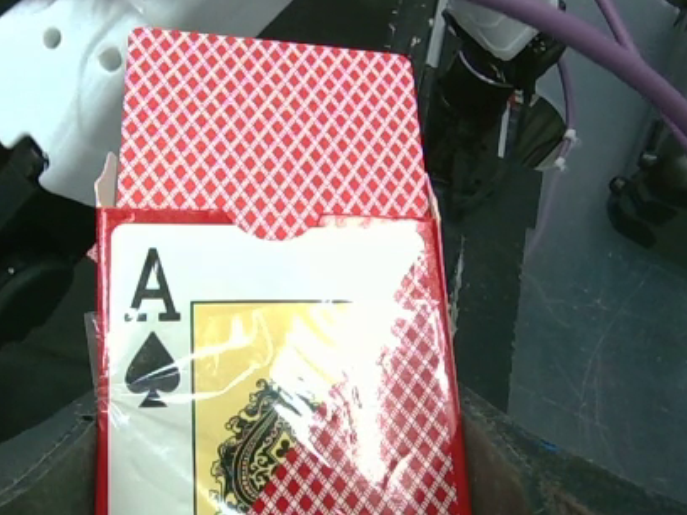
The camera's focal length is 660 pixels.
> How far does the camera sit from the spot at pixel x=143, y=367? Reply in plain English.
Relative to the camera, the spot at pixel x=143, y=367 sits at a depth of 10.8 cm.
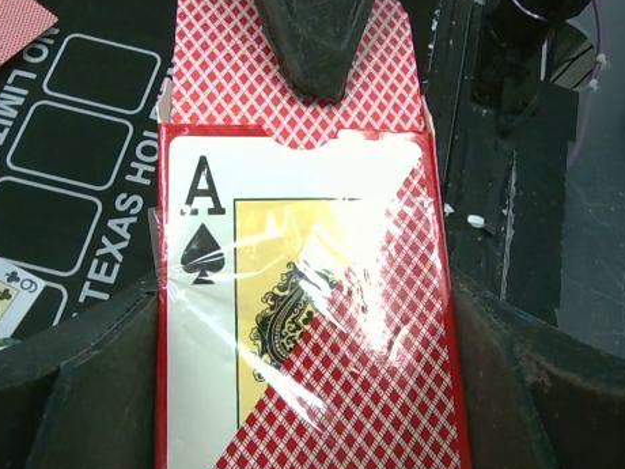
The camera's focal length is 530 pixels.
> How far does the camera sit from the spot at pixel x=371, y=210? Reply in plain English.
Relative to the camera, the spot at pixel x=371, y=210 sits at a depth of 12.1 cm.
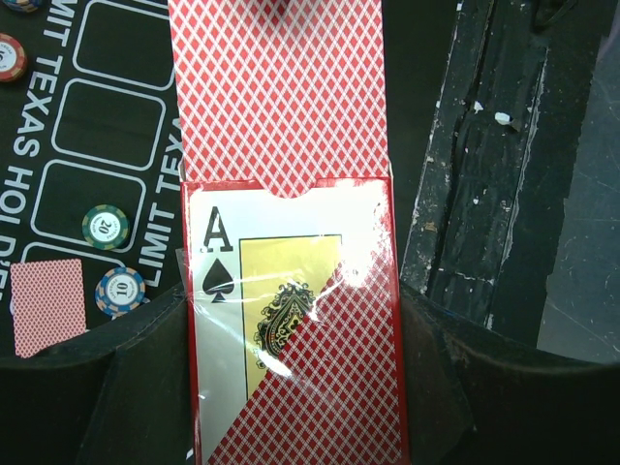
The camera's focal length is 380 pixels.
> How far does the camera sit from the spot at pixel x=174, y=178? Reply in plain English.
Relative to the camera, the spot at pixel x=174, y=178 sits at a depth of 35.7 cm.
